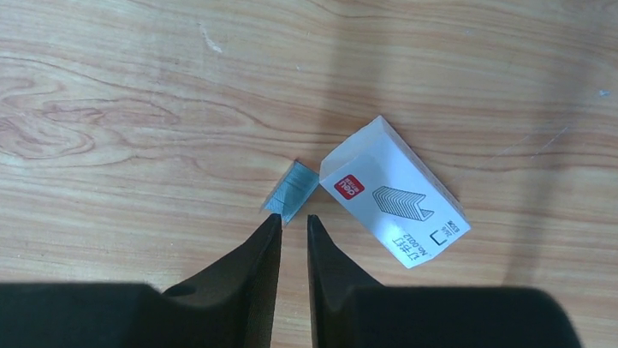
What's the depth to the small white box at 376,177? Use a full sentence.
In this image, the depth of the small white box at 376,177 is roughly 13.0 cm.
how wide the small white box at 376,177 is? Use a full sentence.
The small white box at 376,177 is approximately 3.1 cm in width.
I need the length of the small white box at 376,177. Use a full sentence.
At its longest, the small white box at 376,177 measures roughly 5.6 cm.
